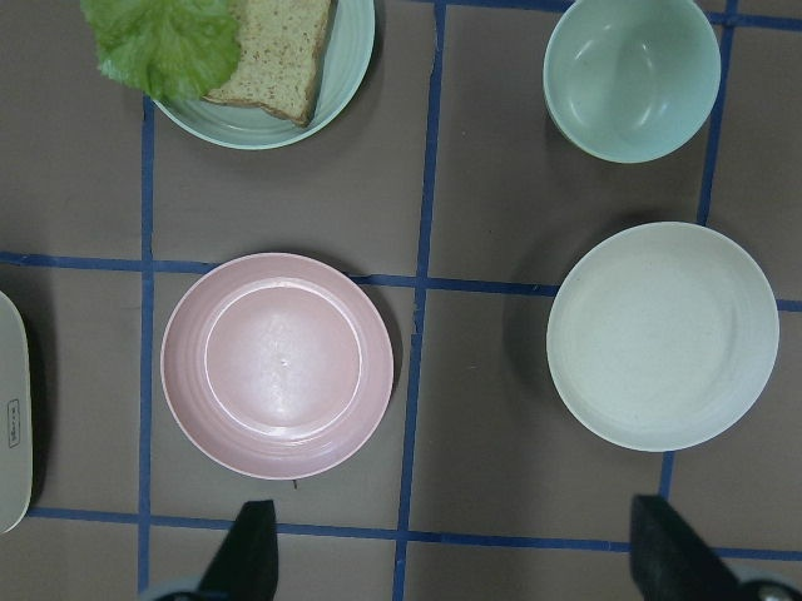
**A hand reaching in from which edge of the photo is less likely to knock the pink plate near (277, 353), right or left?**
right

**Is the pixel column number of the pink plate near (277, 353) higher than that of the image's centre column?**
no

